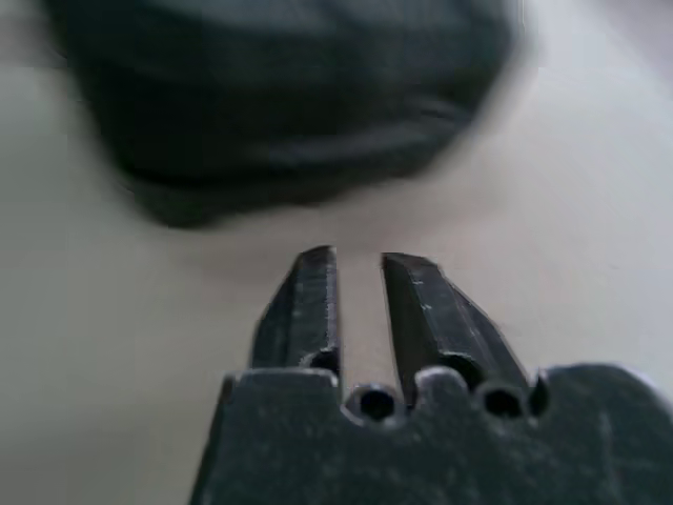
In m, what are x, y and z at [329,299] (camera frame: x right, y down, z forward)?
(-0.001, 0.009, 0.077)

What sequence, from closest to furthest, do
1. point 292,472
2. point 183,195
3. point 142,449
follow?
point 292,472, point 142,449, point 183,195

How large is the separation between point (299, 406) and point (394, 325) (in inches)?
1.49

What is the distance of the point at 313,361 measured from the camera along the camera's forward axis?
65 millimetres

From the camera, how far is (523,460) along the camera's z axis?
0.164 feet

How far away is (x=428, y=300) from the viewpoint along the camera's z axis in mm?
76

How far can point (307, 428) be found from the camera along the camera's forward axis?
0.054m

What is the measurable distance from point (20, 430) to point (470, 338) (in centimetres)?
10.2

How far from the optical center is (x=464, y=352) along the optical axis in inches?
2.61

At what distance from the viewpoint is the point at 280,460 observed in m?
0.050

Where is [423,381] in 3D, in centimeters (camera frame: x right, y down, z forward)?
(1.3, 1.9, 6.2)

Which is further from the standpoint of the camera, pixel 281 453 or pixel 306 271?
pixel 306 271

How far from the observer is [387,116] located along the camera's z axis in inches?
5.02

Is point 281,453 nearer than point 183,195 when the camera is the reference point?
Yes

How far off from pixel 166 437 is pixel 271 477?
6.4 cm

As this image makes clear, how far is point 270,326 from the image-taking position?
0.241 feet

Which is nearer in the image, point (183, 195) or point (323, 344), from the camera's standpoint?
point (323, 344)

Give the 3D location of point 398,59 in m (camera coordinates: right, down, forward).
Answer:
(0.018, -0.055, 0.120)

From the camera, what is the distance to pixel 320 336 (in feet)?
0.222

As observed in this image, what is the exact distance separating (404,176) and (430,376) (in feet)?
0.324

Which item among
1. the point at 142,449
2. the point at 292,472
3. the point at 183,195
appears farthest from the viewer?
the point at 183,195
